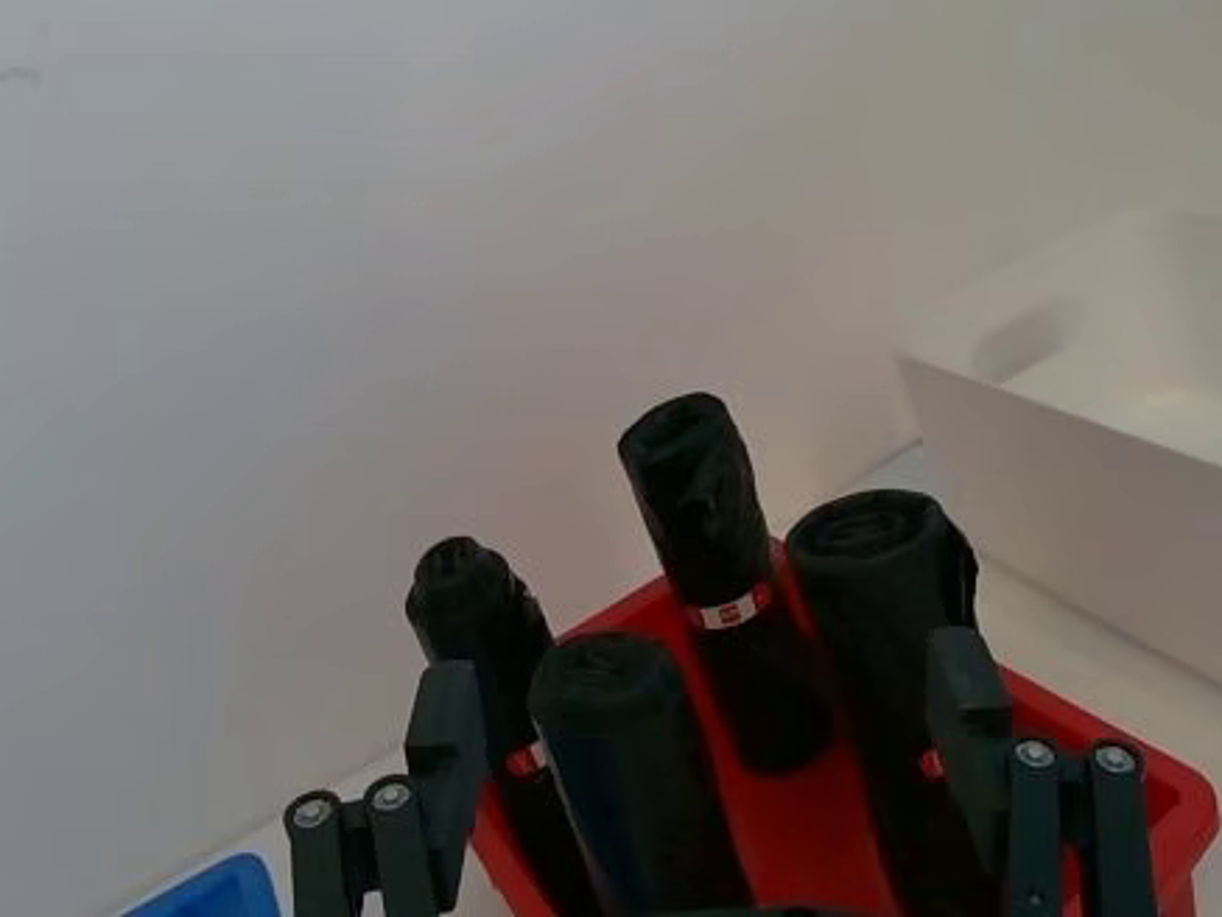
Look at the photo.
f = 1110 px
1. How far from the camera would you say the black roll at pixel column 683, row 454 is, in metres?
0.387 m.
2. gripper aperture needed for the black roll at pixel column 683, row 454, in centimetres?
3.6 cm.
